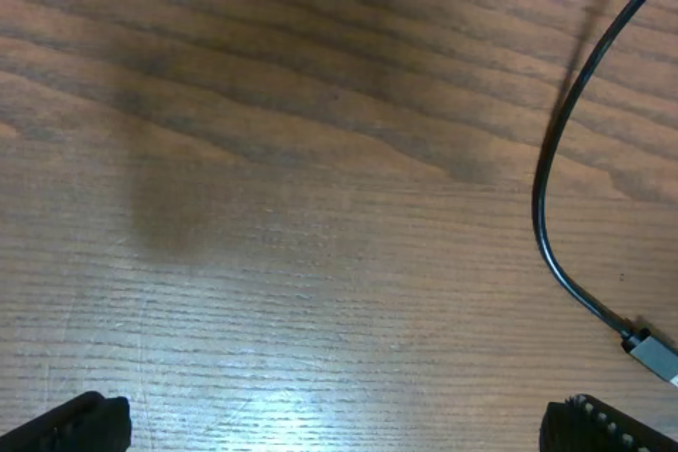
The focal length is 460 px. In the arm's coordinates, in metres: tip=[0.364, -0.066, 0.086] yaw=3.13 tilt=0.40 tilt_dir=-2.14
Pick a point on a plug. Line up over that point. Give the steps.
Plug: pixel (650, 350)
Where the gripper would land: (283, 313)
Offset right in the image: about 0.174 m
Offset up in the image: about -0.022 m
Image right, in the arm's axes = (cos(yaw), sin(yaw)) = (cos(3.13), sin(3.13)) = (-1.000, 0.012)
Image up, in the arm's axes = (-sin(yaw), cos(yaw)) = (-0.012, -1.000)
Move = offset right * image right + offset up * image up = 0.174 * (-1.000, 0.012) + (-0.022) * (-0.012, -1.000) = (-0.174, 0.024) m
Goal = tip + move = (0.364, -0.066) + (-0.174, 0.024) = (0.190, -0.042) m
Distance to move = sqrt((-0.174)^2 + 0.024^2) = 0.176 m
Lined up already (within 0.02 m)? 0.176 >= 0.02, so no
